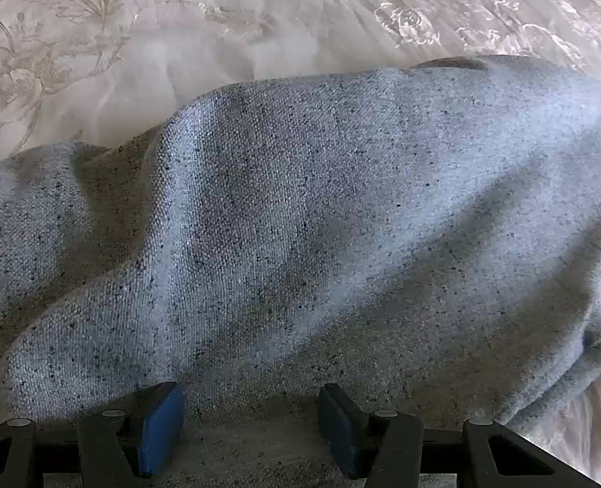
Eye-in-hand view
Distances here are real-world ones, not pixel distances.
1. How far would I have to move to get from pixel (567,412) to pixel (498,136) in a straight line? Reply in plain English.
The direct distance between pixel (567,412) and pixel (498,136) works out to 0.145 m.
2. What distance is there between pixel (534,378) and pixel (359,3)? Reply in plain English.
The segment joining pixel (534,378) and pixel (359,3) has a length of 0.266 m.
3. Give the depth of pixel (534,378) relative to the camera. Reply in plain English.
Along the camera's viewing axis, pixel (534,378) is 0.159 m out.
